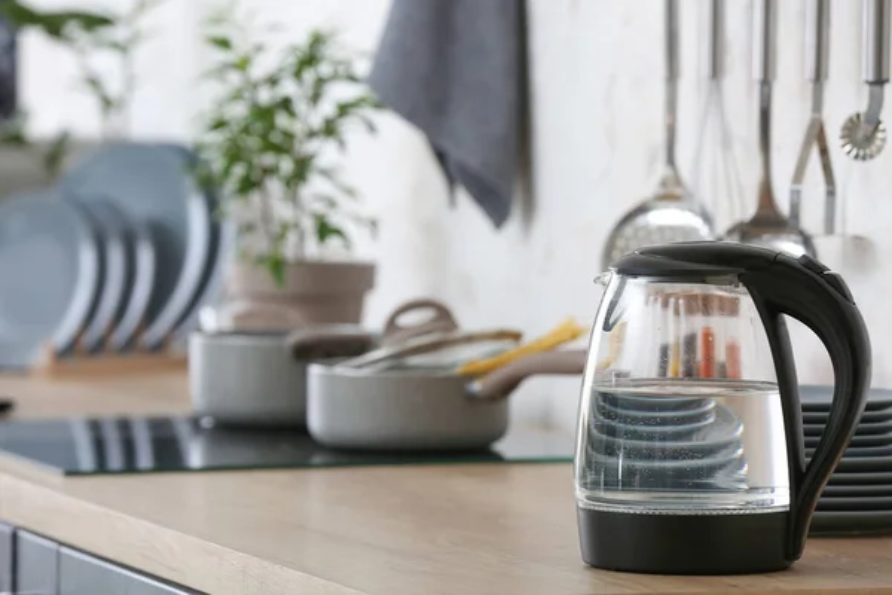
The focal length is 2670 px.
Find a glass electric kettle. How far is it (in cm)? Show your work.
Pixel: (708, 408)
Edges: (657, 571), (758, 247)
Apparent size = √((758 - 657)² + (571 - 247)²) = 339 px
Physical size ≈ 22.2 cm
Distance = focal length × physical size / apparent size = 2670 × 22.2 / 339 = 174.8 cm
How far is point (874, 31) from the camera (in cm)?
217.3
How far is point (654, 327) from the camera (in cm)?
177.0
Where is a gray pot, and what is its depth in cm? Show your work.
Pixel: (419, 403)
Edges: (306, 418), (580, 371)
Apparent size = √((580 - 306)² + (418 - 371)²) = 278 px
Physical size ≈ 25.7 cm
Distance = focal length × physical size / apparent size = 2670 × 25.7 / 278 = 246.8 cm
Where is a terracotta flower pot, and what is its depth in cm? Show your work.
Pixel: (306, 290)
Edges: (226, 286), (367, 292)
Apparent size = √((367 - 226)² + (292 - 286)²) = 141 px
Physical size ≈ 16.8 cm
Distance = focal length × physical size / apparent size = 2670 × 16.8 / 141 = 318.1 cm
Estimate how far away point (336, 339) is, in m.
2.715
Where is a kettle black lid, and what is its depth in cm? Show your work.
Pixel: (695, 259)
Edges: (610, 267), (779, 255)
Apparent size = √((779 - 610)² + (267 - 255)²) = 169 px
Physical size ≈ 11.1 cm
Distance = focal length × physical size / apparent size = 2670 × 11.1 / 169 = 175.4 cm
